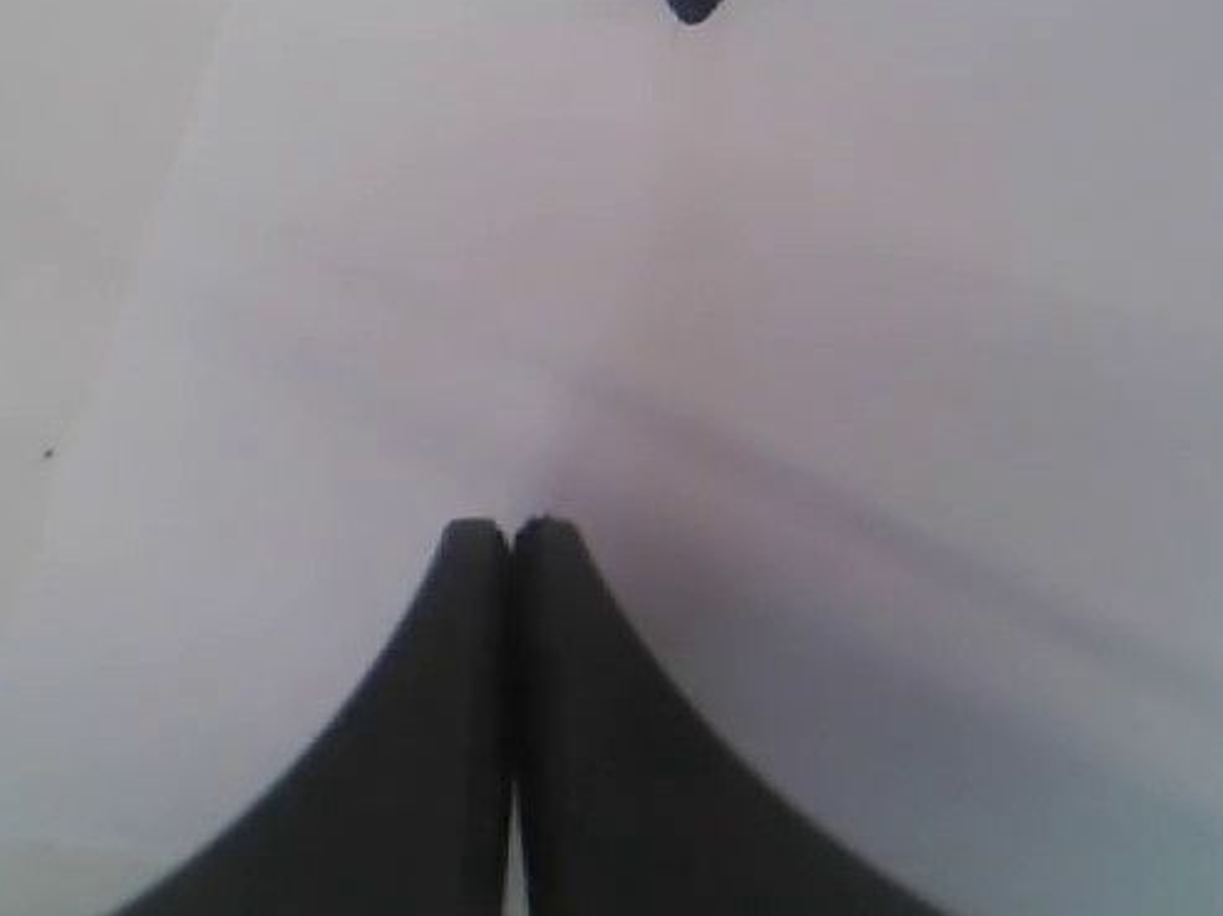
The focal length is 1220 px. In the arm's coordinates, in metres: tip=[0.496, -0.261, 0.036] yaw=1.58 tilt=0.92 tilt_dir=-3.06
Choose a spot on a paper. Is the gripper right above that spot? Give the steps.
Paper: pixel (819, 366)
Going straight down, the gripper lands at: (519, 649)
Gap right in the image ≈ 0.036 m
Gap up in the image ≈ 0.032 m
Image right, in the arm's axes = (cos(yaw), sin(yaw)) = (cos(1.58), sin(1.58)) = (-0.009, 1.000)
Image up, in the arm's axes = (-sin(yaw), cos(yaw)) = (-1.000, -0.009)
Move = gap right × image right + gap up × image up = 0.036 × (-0.009, 1.000) + 0.032 × (-1.000, -0.009) = (-0.032, 0.036) m
Target = tip + move = (0.496, -0.261) + (-0.032, 0.036) = (0.464, -0.225) m
Length of the move = √((-0.032)² + 0.036²) = 0.048 m
Lined up (within 0.02 m)? 0.048 ≥ 0.02, so no
